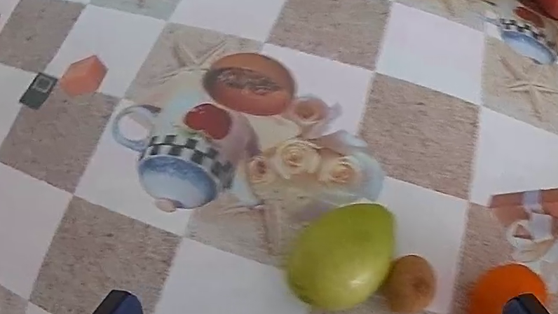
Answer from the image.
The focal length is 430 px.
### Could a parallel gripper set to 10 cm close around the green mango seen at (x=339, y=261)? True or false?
True.

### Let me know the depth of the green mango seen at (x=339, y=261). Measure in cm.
Maybe 16.5 cm.

